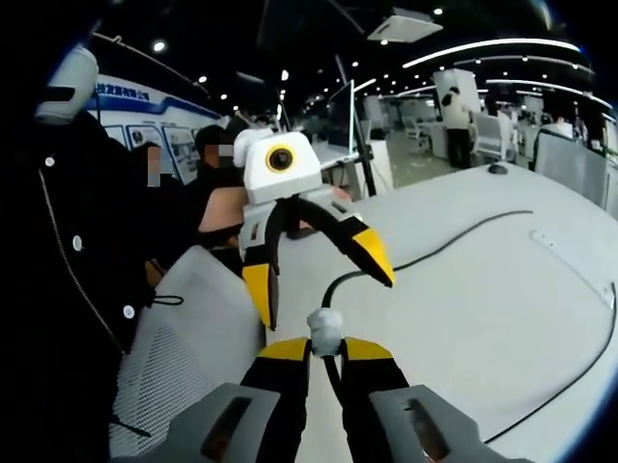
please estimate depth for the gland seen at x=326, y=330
10.7 cm
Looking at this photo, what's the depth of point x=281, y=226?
20.7 cm
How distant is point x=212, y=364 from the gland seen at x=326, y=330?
22.0 cm
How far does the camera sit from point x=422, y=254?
35.2 cm
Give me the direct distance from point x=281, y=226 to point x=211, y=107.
427.1 cm
